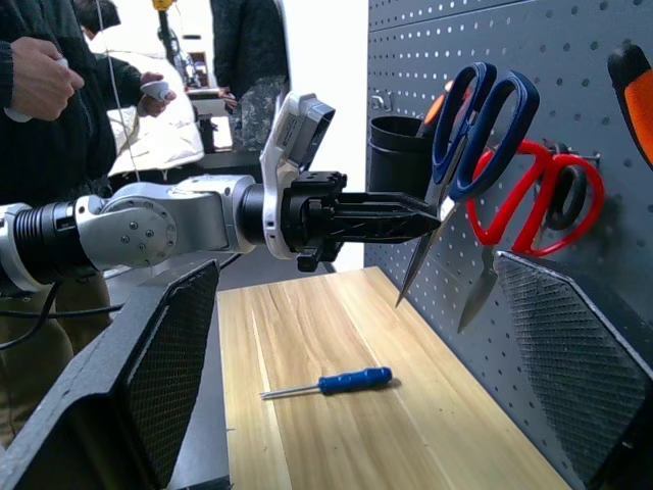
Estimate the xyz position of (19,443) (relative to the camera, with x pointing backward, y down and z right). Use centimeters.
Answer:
(-5.1, 2.6, -3.9)

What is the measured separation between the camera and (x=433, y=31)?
0.443 meters

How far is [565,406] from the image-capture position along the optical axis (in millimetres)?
76

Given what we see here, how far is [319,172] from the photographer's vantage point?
29.2cm

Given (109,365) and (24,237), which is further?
(24,237)

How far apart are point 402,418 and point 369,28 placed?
0.550 meters

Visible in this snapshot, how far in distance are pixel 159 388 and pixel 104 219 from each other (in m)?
0.238

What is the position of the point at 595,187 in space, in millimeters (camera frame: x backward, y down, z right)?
(-262, -37, 179)

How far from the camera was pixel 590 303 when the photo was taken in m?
0.069

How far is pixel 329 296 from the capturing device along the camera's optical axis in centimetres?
66.4

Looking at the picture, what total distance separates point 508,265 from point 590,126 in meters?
0.238

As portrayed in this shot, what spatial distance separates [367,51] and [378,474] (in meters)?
0.584

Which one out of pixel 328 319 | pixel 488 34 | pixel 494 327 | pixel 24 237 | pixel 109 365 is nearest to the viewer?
pixel 109 365

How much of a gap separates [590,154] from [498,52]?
0.130 m

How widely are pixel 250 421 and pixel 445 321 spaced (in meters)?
0.274

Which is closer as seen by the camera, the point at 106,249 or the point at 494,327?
the point at 106,249

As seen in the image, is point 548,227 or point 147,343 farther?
point 548,227

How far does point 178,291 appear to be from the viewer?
0.252 ft

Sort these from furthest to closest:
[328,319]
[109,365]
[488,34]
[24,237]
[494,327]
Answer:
1. [328,319]
2. [494,327]
3. [488,34]
4. [24,237]
5. [109,365]

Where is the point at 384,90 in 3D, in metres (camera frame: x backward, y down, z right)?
(-0.598, -0.229, 0.090)

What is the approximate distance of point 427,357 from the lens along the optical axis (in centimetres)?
50.9

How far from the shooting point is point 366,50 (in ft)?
2.097

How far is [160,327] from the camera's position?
6.9cm
